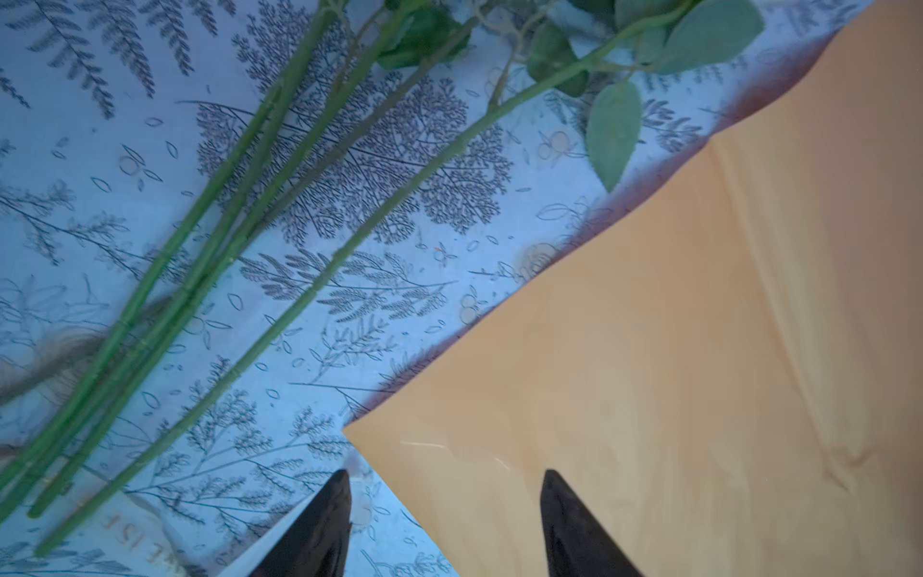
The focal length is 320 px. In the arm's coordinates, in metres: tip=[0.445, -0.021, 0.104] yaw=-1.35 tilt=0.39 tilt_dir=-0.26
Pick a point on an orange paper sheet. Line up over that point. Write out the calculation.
Orange paper sheet: pixel (700, 350)
Where the gripper would land: (414, 374)
Gap right in the picture ≈ 0.201 m
Gap up in the picture ≈ 0.003 m
Picture right, in the arm's axes = (cos(yaw), sin(yaw)) = (cos(-1.35), sin(-1.35)) = (0.219, -0.976)
Picture up, in the arm's axes = (-sin(yaw), cos(yaw)) = (0.976, 0.219)
Move = gap right · picture right + gap up · picture up = 0.201 · (0.219, -0.976) + 0.003 · (0.976, 0.219) = (0.047, -0.196) m
New position = tip + move = (0.445, -0.021) + (0.047, -0.196) = (0.492, -0.217) m
Distance to move = √(0.047² + (-0.196)²) = 0.202 m
Lined up before the move (within 0.02 m)? 0.202 ≥ 0.02, so no
